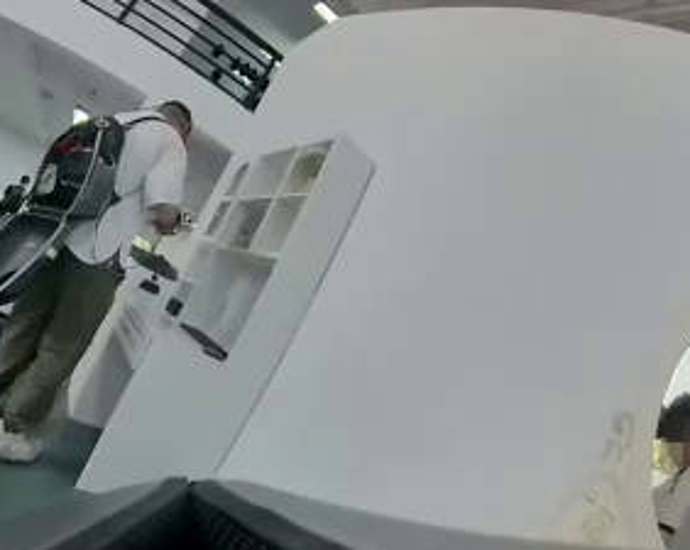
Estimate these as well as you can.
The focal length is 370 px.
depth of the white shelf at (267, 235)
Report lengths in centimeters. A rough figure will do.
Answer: 176 centimeters.
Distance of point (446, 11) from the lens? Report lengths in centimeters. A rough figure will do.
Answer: 206 centimeters.
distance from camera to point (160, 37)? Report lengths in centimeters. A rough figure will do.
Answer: 307 centimeters.
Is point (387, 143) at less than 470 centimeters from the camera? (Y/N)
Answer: Y.
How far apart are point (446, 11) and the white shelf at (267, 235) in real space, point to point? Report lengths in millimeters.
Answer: 1708 millimeters.
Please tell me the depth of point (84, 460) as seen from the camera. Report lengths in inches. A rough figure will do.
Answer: 49 inches.
